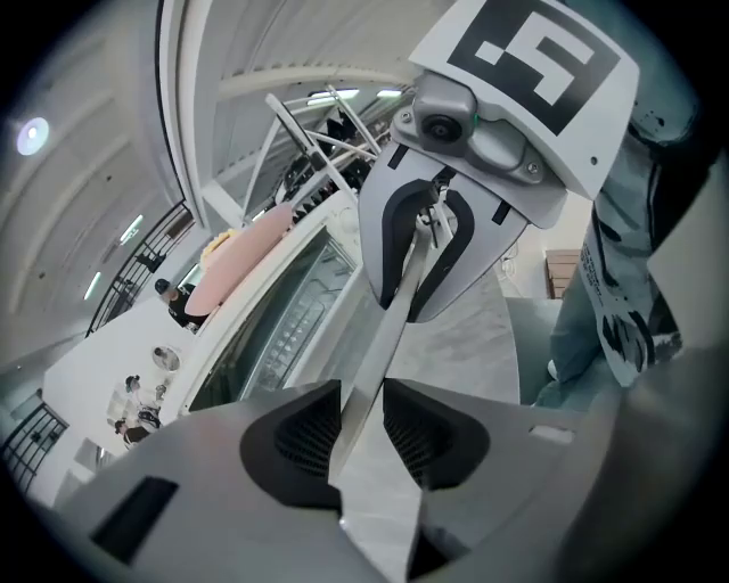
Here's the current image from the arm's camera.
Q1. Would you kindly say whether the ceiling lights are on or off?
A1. They are on

Q2. Please tell me the depth of the spot @ (393, 313) as seen from the camera. Use millimetres. Roughly is fine. Number only.
A2. 125

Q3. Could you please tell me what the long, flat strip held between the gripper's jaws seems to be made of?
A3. Metal, by the look of it

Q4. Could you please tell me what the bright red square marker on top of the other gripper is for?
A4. The marker is actually black and white, and looks like a tracking tag

